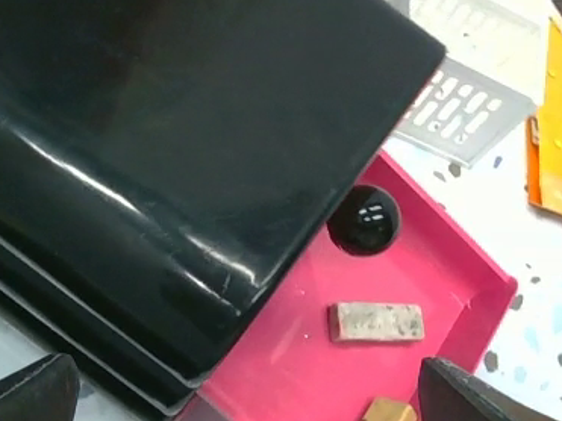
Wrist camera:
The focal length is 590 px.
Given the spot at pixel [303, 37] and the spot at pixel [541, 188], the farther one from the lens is the spot at pixel [541, 188].
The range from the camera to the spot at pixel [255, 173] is 20.5 cm.
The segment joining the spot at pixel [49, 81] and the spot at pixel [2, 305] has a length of 15.0 cm.
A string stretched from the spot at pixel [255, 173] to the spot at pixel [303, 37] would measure 7.0 cm.
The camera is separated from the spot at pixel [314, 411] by 28.8 cm.
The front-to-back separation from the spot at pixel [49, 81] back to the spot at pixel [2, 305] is 9.9 cm.
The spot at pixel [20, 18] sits 20.5 cm from the camera.
